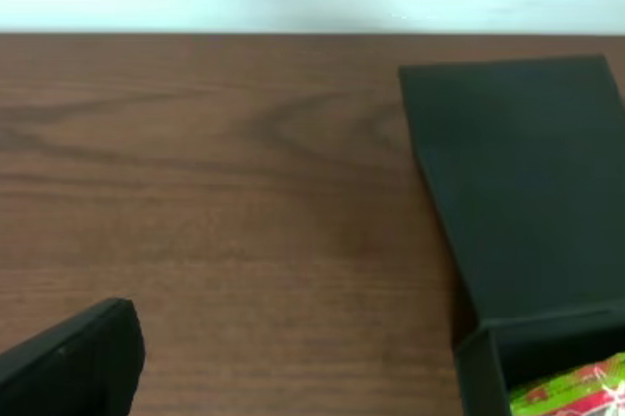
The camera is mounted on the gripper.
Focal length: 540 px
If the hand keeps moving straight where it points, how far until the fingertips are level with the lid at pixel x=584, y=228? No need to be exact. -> 23 cm.
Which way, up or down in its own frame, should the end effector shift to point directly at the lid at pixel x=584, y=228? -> Down.
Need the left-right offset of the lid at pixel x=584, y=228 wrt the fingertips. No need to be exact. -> Right: 13 cm.
